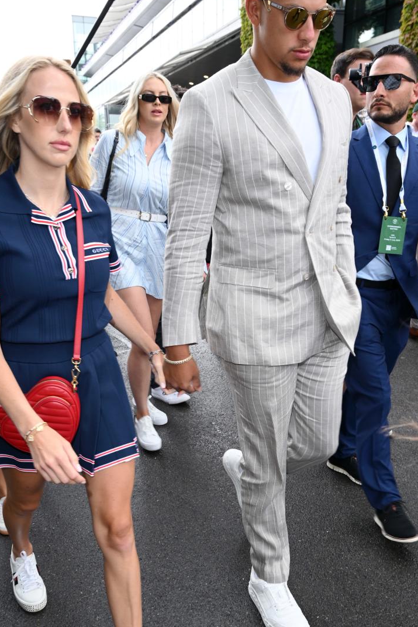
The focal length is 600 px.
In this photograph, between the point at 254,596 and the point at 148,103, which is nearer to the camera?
the point at 254,596

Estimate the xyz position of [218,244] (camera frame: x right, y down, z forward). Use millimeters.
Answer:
(38, -266, 2336)

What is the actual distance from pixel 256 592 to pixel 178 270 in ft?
4.64

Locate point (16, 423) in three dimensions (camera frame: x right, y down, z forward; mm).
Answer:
(-584, 336, 1803)

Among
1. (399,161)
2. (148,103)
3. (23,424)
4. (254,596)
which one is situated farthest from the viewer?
(148,103)

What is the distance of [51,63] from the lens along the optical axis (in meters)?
2.12

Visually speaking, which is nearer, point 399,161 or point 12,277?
point 12,277

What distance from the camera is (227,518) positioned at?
3265 mm

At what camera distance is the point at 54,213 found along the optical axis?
6.82 feet

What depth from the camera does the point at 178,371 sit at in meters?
2.27

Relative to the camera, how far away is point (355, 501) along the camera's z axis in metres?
3.43

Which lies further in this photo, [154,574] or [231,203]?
[154,574]

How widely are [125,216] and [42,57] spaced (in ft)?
6.78

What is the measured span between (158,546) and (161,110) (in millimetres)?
2835

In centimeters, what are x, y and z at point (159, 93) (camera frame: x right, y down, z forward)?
(-34, -151, 416)

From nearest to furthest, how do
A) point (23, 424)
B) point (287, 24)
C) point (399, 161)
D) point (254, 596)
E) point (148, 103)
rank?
point (23, 424), point (287, 24), point (254, 596), point (399, 161), point (148, 103)

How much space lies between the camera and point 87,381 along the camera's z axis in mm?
2033

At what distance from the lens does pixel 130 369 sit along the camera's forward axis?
13.8ft

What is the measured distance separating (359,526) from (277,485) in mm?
1019

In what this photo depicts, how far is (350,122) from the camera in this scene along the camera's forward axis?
97.5 inches

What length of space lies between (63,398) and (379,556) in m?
1.89

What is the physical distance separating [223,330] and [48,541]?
1651mm

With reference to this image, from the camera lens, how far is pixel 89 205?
2205 millimetres
